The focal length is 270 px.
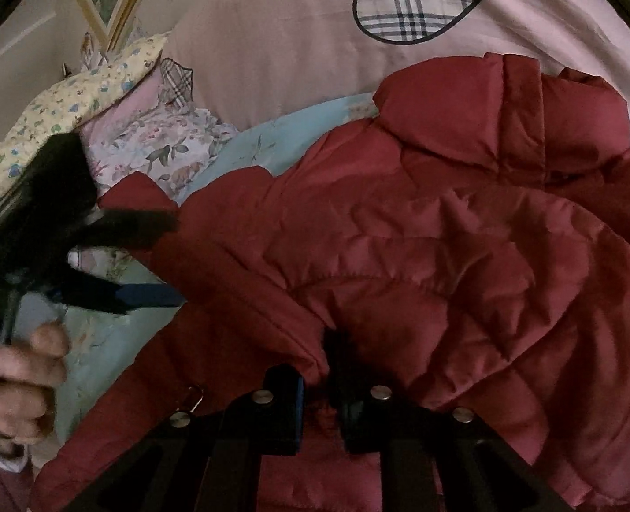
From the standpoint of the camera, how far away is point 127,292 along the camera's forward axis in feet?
0.55

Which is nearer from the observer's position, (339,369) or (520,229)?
(339,369)

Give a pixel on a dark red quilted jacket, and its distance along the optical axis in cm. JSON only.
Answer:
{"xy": [462, 243], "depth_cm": 13.8}

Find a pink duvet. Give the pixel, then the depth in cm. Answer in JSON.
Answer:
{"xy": [272, 50], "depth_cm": 32.7}

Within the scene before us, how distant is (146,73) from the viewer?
0.46m

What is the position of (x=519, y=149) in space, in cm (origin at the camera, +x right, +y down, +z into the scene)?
(15.7, -8.4, 15.2)

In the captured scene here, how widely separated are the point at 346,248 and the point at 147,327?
0.908ft

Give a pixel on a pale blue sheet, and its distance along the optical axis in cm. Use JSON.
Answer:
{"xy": [260, 146], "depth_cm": 40.9}

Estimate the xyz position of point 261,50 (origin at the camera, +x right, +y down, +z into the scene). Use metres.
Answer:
(-0.085, -0.331, 0.337)

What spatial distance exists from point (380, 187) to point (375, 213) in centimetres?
3.8

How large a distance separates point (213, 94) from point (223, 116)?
0.06 meters

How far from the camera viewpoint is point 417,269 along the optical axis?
0.14m

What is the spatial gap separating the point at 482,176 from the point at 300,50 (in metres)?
0.31

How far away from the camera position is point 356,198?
0.617ft

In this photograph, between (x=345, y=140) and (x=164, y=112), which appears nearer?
(x=345, y=140)

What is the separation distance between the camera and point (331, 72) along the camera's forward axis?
1.046 feet

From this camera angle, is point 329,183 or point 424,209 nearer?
point 424,209

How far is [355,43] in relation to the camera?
26.5 cm

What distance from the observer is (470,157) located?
18.1cm

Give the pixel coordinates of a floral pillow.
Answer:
[56,115]

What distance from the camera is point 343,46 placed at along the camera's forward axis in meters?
0.28
